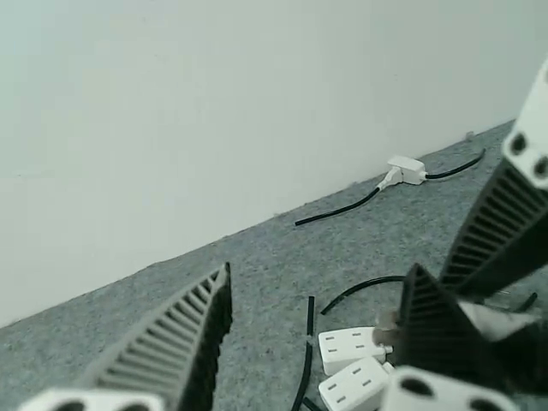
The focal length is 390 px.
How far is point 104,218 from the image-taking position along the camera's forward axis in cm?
48.8

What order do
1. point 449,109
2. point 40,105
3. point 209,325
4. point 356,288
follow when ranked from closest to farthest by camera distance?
point 209,325 < point 356,288 < point 40,105 < point 449,109

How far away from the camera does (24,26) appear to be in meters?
0.39

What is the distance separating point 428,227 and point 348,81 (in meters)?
0.21

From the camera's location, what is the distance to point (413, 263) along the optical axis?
398mm

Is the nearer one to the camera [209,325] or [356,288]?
[209,325]

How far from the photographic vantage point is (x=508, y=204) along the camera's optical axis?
118 millimetres

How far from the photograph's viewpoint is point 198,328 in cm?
9.3

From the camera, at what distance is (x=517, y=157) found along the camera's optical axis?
0.11 m

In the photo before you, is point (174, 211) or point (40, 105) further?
point (174, 211)

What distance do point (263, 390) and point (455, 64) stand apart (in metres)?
0.48

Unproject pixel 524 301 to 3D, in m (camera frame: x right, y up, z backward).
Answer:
(0.210, -0.080, -0.323)

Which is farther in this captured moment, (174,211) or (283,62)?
(174,211)

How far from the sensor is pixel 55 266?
495mm

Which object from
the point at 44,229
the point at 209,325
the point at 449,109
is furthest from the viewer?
the point at 449,109

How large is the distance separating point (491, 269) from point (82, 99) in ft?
1.42

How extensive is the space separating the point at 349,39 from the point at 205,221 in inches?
11.65

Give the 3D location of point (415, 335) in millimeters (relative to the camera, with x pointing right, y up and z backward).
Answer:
(36, -32, -97)

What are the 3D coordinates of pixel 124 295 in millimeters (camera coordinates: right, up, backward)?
(-184, -112, -484)

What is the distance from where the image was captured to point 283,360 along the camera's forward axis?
33.6 cm

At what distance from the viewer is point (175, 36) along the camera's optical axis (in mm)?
425

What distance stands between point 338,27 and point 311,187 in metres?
0.21

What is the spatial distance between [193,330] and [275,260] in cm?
37.2
